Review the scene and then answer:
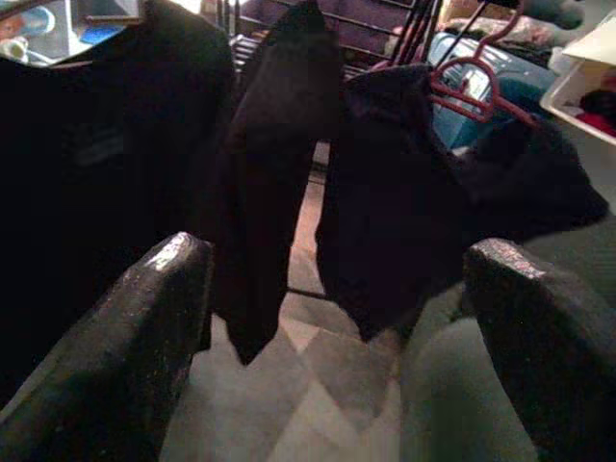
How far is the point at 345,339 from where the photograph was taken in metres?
0.95

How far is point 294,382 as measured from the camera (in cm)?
85.2

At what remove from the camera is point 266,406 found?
2.665ft

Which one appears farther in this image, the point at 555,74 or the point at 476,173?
the point at 555,74

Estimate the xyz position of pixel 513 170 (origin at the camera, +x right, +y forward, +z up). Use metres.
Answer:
(0.186, 0.349, 0.051)

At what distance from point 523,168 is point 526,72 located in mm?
550

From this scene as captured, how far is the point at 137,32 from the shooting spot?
330 mm

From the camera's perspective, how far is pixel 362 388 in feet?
2.85

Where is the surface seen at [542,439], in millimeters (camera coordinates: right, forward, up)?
(44, 72, -40)

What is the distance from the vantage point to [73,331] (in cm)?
6.3

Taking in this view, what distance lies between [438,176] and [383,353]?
2.150 feet

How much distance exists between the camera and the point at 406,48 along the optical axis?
3.516ft

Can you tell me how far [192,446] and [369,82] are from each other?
0.73 meters

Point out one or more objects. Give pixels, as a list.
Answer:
- pink hanger (473, 78)
- bulkier dark garment (403, 202)

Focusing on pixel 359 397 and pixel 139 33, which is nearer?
pixel 139 33

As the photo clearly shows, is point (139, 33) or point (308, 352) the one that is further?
point (308, 352)

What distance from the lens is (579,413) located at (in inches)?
2.48

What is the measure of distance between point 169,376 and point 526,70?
902 mm
